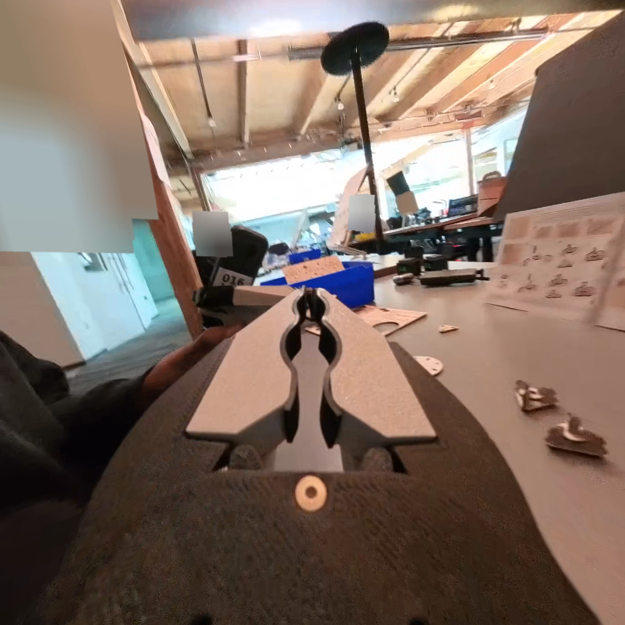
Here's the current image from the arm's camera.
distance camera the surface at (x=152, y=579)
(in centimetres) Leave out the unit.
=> 4.0
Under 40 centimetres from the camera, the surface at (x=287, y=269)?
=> no
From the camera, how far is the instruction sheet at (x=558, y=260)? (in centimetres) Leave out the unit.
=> 39.7
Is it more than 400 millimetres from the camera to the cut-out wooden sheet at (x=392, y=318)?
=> yes
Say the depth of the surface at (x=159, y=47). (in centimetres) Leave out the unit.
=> 314.3
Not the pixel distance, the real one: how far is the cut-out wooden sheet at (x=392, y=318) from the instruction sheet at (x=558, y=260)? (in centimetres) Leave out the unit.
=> 26.5
